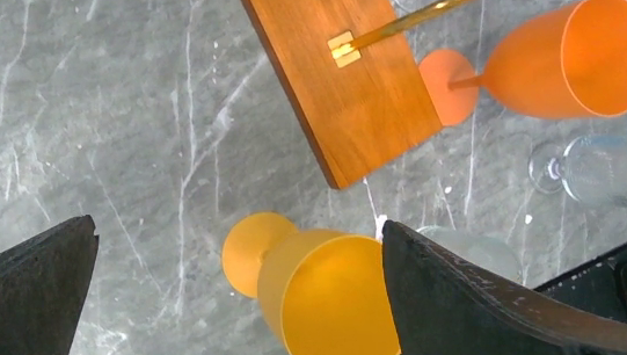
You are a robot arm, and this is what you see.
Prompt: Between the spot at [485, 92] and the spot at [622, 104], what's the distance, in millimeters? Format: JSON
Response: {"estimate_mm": 166}

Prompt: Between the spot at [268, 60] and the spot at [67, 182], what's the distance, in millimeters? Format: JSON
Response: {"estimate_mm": 192}

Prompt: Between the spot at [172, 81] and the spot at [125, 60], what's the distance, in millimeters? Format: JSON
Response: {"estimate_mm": 39}

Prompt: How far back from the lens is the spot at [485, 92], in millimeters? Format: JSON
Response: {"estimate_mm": 523}

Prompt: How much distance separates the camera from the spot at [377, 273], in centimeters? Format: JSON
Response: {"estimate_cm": 31.8}

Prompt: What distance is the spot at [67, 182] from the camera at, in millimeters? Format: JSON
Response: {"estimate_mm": 365}

